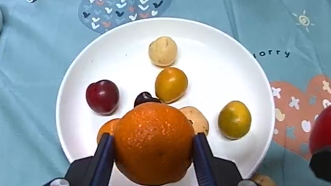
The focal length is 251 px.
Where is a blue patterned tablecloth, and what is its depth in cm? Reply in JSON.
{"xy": [10, 101], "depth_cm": 30.7}
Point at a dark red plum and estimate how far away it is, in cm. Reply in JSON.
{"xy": [102, 95], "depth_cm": 27.5}
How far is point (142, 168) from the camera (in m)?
0.114
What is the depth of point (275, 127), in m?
0.283
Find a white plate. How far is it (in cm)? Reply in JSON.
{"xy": [79, 77], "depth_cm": 30.8}
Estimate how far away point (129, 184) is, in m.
0.246
